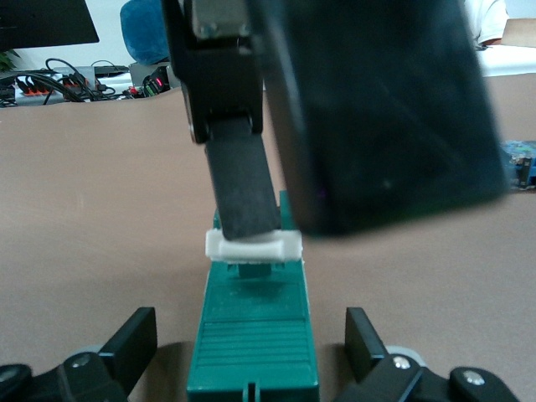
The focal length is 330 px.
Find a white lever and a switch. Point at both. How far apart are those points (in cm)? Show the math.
White lever: pixel (251, 245), depth ~ 11.9 cm
Switch: pixel (255, 336), depth ~ 11.9 cm
Gap in the image plane ~ 3.3 cm
Depth gap = 11.9 - 11.9 = 0.0 cm
Distance = sqrt(gap in the image plane**2 + depth gap**2) = sqrt(3.3**2 + 0.0**2) = 3.3 cm
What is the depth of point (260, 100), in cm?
12.2
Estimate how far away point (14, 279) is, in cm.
19.7
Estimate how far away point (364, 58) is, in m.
0.064
